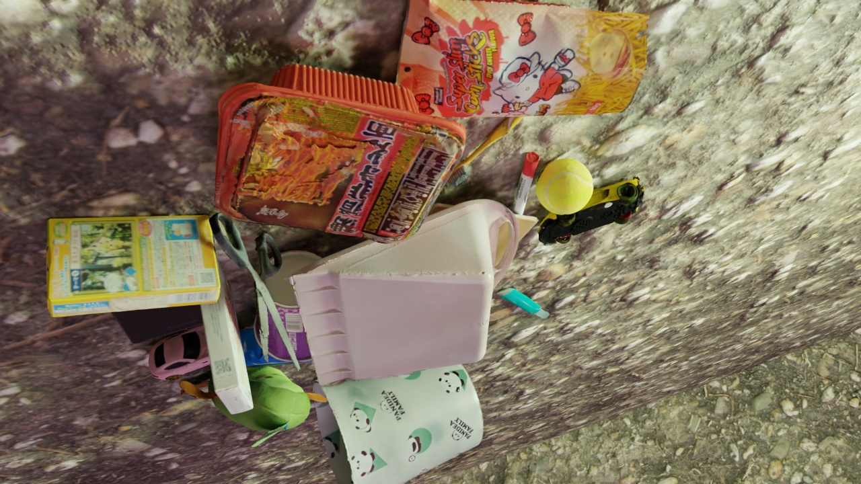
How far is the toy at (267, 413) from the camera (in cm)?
89.0
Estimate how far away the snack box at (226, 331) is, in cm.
66.9
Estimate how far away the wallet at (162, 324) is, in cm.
72.3
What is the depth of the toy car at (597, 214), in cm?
81.9
